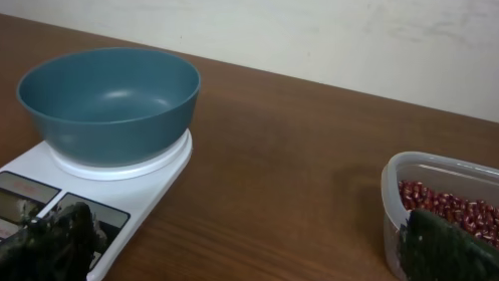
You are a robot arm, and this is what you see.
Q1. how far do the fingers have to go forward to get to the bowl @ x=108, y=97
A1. Approximately 11.3 in.

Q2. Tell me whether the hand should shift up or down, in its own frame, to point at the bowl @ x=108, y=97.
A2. Go down.

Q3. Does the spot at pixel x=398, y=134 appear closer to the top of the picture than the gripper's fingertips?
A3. Yes.

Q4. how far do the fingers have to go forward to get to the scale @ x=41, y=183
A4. Approximately 6.7 in.

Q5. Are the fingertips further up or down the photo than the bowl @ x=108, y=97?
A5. In the photo, the fingertips appear further down.

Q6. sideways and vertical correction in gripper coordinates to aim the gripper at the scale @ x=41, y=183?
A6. You'd move 7.8 in left and 4.8 in down.

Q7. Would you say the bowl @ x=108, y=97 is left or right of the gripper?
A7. Left, that's it.

